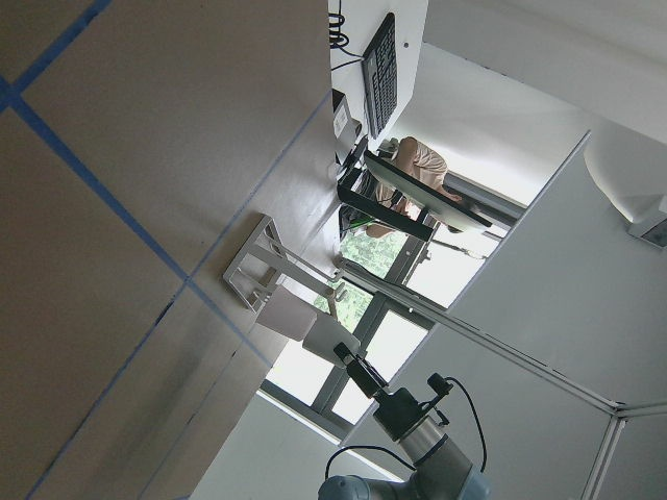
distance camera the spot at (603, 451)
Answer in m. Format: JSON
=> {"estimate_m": 1.30}
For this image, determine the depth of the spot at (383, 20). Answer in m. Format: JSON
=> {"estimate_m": 1.16}
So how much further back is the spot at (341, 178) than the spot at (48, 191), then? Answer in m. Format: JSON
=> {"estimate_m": 0.93}
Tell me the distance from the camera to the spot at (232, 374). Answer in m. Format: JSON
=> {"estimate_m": 1.11}
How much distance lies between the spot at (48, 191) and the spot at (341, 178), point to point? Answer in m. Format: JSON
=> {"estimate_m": 0.98}
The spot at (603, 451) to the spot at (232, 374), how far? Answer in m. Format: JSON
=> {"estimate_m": 1.01}
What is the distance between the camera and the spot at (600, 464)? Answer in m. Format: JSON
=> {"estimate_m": 1.29}
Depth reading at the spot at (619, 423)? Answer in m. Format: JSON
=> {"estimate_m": 1.32}
